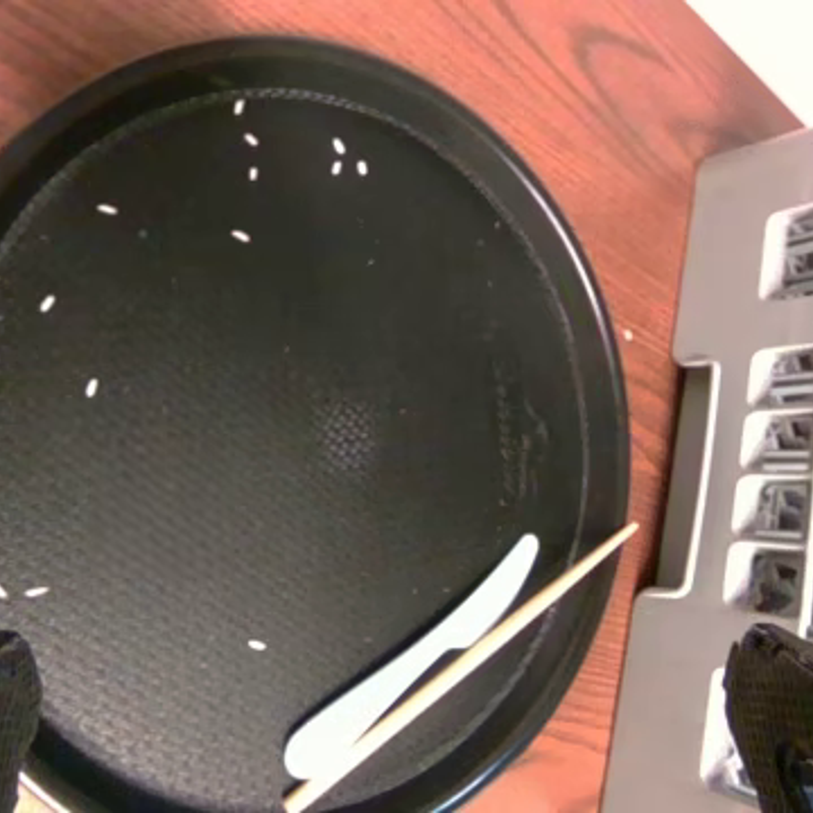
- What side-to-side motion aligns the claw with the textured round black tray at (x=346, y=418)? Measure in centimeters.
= left 1.8
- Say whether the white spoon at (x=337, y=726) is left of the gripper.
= yes
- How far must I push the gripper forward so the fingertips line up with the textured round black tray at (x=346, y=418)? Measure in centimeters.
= 23.6
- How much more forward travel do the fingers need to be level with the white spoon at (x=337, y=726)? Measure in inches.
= 6.3
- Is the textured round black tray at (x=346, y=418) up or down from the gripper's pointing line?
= down
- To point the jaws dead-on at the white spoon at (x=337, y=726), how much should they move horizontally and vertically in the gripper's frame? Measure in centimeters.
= left 2.1 and down 19.7
